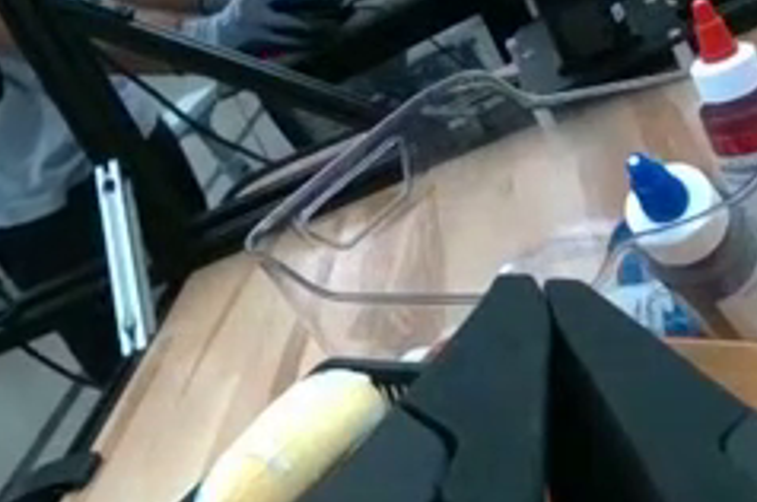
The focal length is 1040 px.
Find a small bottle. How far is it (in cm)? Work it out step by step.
Position in the image: (717, 268)
Edges: (666, 284), (740, 210)
Span in pixels = sqrt((740 - 666)**2 + (284 - 210)**2) = 105 px
Real span ~ 3.4 cm
Depth = focal length * real span / span in pixels = 1040 * 3.4 / 105 = 33.7 cm
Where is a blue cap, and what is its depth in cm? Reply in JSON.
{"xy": [659, 189], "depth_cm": 34.0}
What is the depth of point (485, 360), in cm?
8.3
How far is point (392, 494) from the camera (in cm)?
6.3
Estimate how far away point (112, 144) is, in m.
0.787
